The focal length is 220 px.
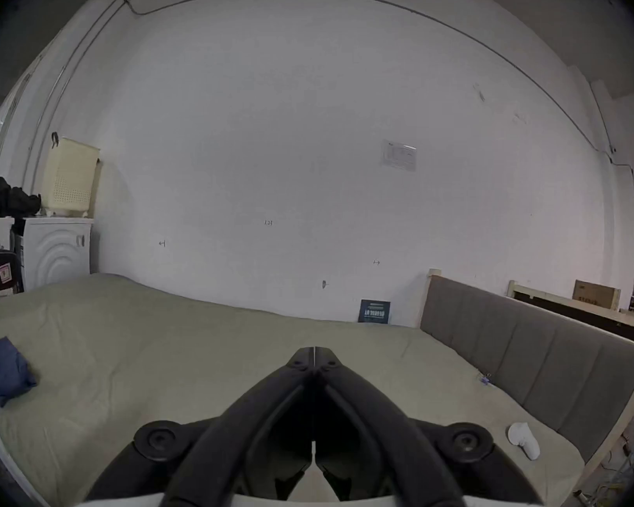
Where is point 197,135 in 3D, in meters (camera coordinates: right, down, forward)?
(-0.710, -0.704, 1.077)

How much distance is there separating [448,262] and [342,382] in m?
1.404

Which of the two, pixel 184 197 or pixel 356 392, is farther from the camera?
pixel 184 197

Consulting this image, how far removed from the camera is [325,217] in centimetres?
116.2

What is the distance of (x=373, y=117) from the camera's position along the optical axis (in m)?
1.135

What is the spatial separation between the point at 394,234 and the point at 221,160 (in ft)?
3.480

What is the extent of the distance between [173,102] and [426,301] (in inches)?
78.94

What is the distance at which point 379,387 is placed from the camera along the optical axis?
0.566m

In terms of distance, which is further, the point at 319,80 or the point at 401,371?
the point at 319,80

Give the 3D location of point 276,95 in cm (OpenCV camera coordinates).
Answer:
(-24.0, -93.6, 108.9)

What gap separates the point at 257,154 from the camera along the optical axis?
1113mm

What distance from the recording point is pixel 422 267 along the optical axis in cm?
121.5

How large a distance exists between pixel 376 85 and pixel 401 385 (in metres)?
1.574

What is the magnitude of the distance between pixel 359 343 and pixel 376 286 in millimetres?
410

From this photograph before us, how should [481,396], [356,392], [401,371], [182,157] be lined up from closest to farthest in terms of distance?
[356,392]
[481,396]
[401,371]
[182,157]

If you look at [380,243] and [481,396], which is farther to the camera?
[380,243]

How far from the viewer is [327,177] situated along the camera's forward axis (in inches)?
45.17

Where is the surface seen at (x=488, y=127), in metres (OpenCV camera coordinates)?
(1.321, -0.965, 1.182)

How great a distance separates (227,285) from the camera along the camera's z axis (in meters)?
1.148

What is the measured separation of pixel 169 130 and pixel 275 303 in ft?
4.172

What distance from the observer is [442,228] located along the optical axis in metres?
1.208

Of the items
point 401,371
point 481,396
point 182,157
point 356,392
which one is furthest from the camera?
point 182,157

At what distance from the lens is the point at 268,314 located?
109.4 centimetres
